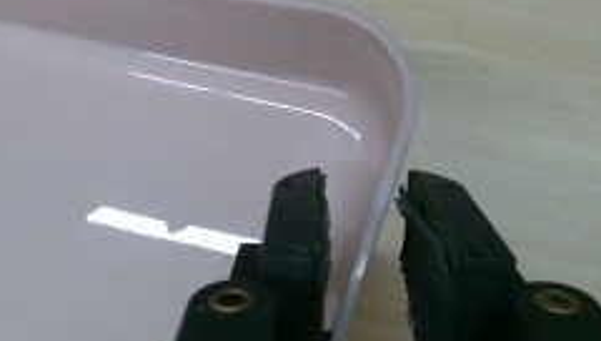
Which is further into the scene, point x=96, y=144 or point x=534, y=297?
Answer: I'd go with point x=96, y=144.
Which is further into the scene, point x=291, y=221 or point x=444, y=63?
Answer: I'd go with point x=444, y=63.
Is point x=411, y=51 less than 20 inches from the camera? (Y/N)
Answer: Y.
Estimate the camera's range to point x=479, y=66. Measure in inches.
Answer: About 8.3 inches.
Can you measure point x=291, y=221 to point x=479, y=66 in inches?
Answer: The distance is about 6.0 inches.
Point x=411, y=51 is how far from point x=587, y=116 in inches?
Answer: Looks like 2.8 inches.
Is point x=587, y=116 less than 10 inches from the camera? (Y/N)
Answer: Y.
